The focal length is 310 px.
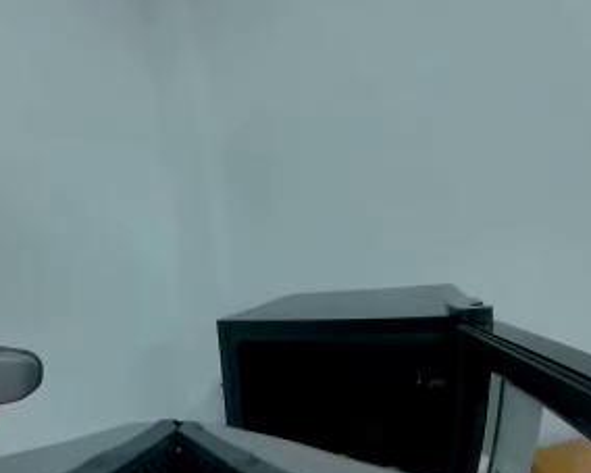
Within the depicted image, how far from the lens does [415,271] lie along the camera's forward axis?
2.369ft

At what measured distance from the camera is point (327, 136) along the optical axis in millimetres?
791

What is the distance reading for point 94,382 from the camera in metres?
0.559

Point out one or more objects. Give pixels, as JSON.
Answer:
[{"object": "fridge", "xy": [350, 371]}]

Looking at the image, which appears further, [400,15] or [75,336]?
[400,15]

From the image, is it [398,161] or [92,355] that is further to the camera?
[398,161]

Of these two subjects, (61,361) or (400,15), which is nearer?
(61,361)

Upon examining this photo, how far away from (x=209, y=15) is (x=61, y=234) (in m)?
0.841

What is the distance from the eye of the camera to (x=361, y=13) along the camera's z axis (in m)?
0.762

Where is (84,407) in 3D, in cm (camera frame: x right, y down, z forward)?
(-44.4, 38.2, 51.9)

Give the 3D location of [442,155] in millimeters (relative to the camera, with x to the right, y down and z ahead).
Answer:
(324, -176, 707)

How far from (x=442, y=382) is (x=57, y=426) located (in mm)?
709

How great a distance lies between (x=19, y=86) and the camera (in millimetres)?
491

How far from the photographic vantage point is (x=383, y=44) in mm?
746

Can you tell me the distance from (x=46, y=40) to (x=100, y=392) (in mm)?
904

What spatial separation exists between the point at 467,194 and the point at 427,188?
0.276ft

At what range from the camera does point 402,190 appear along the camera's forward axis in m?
0.735

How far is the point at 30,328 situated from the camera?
0.443m
